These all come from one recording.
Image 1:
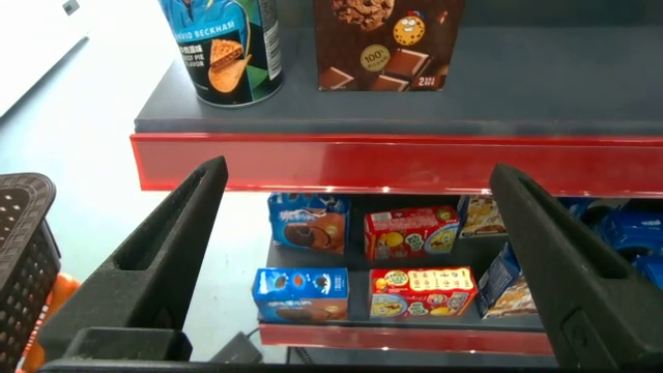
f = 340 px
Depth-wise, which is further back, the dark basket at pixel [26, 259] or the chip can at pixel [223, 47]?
The dark basket.
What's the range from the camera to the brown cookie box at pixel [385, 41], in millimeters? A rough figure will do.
205 mm.
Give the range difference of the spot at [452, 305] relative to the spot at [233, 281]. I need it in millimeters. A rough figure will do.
-628 mm.
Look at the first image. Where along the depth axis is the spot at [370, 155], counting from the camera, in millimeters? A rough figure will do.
213 mm.
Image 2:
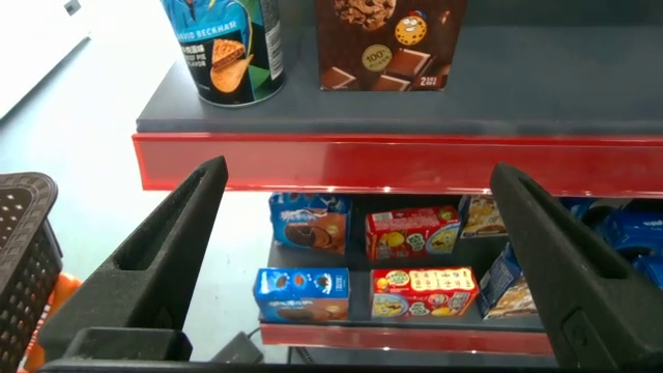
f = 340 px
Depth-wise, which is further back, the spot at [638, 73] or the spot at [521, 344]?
The spot at [521, 344].
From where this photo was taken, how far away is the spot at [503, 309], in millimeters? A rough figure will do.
482 mm.
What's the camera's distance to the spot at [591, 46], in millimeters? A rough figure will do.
265 mm.
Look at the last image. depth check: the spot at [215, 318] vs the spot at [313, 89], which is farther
The spot at [215, 318].
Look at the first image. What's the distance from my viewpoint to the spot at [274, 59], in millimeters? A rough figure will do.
221 mm.
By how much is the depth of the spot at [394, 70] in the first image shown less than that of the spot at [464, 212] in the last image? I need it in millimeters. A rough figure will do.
343 mm.
